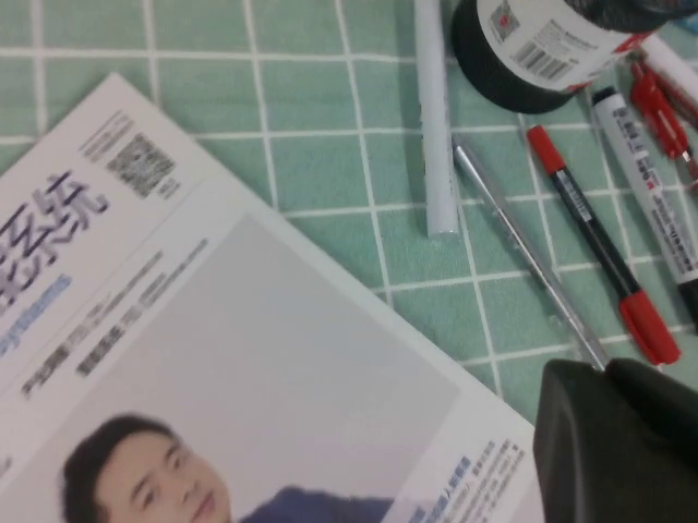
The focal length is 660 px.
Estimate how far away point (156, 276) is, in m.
0.273
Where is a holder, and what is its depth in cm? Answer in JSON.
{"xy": [545, 44], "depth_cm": 29.5}
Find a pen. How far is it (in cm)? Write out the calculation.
Pixel: (434, 121)
Edge pixels: (421, 118), (448, 117)
Apparent span = √((448 − 421)² + (118 − 117)²) = 27 px
Physical span ≈ 1.3 cm
Depth = focal length × physical span / apparent span = 660 × 1.3 / 27 = 31.8 cm
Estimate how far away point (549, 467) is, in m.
0.109
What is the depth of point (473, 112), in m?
0.338
